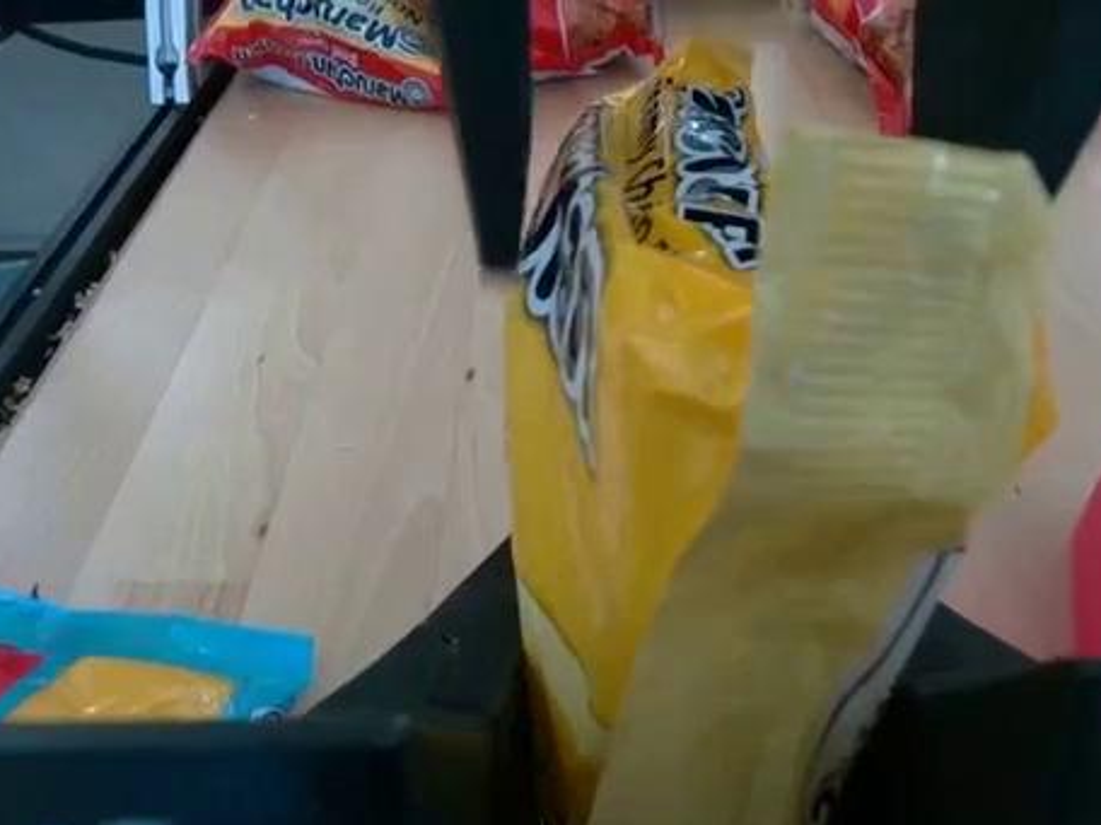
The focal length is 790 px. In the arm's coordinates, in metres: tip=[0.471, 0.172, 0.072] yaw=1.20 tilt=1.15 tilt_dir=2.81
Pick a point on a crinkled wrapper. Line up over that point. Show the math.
Crinkled wrapper: at (752, 411)
Going straight down, the gripper lands at: (630, 570)
Gap right in the picture ≈ 0.007 m
Gap up in the picture ≈ -0.026 m (measured parallel to the ground, though from here the point appears above the landing spot)
Picture right, in the arm's axes = (cos(yaw), sin(yaw)) = (cos(1.20), sin(1.20)) = (0.362, 0.932)
Picture up, in the arm's axes = (-sin(yaw), cos(yaw)) = (-0.932, 0.362)
Move = gap right × picture right + gap up × picture up = 0.007 × (0.362, 0.932) + (-0.026) × (-0.932, 0.362) = (0.027, -0.003) m
New position = tip + move = (0.471, 0.172) + (0.027, -0.003) = (0.498, 0.169) m
Length of the move = √(0.027² + (-0.003)²) = 0.027 m
Lined up to begin with (within 0.02 m)? 0.027 ≥ 0.02, so no
